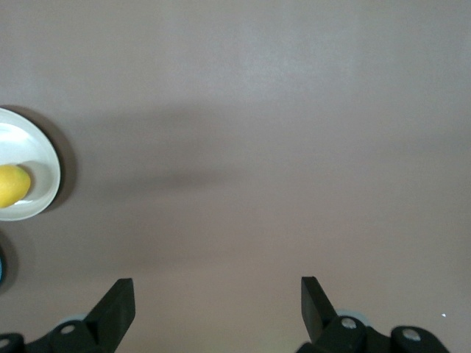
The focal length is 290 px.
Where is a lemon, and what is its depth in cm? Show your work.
Location: (11, 186)
Endpoints: (15, 165), (15, 202)
Apparent size = 202 − 165 = 37 px
Physical size ≈ 6.3 cm
Depth = focal length × physical size / apparent size = 290 × 6.3 / 37 = 49.4 cm
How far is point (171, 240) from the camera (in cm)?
56.3
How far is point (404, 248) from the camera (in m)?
0.598
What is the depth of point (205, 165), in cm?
52.3
